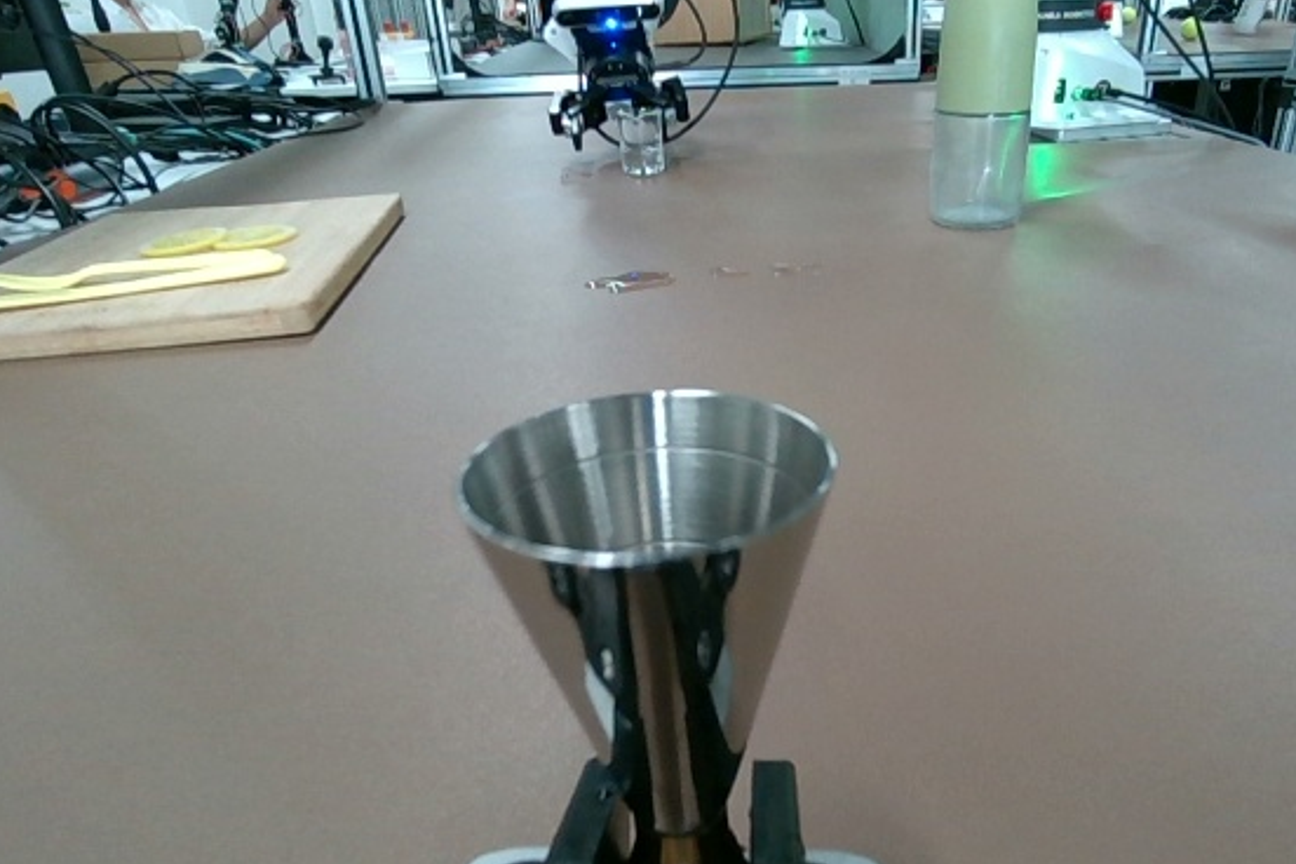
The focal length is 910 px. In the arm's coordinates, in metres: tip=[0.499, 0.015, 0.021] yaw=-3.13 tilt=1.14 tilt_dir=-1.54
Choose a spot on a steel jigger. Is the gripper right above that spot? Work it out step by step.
Steel jigger: pixel (653, 531)
Spot straight below the gripper: (687, 814)
Offset right in the picture ~ 0.001 m
Offset up in the picture ~ -0.002 m
Picture right, in the arm's axes = (cos(yaw), sin(yaw)) = (cos(-3.13), sin(-3.13)) = (-1.000, -0.012)
Picture up, in the arm's axes = (-sin(yaw), cos(yaw)) = (0.012, -1.000)
Move = offset right * picture right + offset up * picture up = 0.001 * (-1.000, -0.012) + (-0.002) * (0.012, -1.000) = (-0.001, 0.002) m
Target = tip + move = (0.499, 0.015) + (-0.001, 0.002) = (0.498, 0.017) m
Distance to move = sqrt((-0.001)**2 + 0.002**2) = 0.002 m
Lined up (within 0.02 m)? 0.002 < 0.02, so yes
